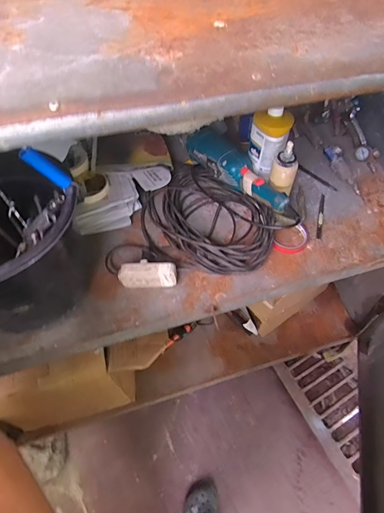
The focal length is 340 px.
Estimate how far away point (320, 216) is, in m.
0.80
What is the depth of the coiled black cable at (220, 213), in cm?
75.4
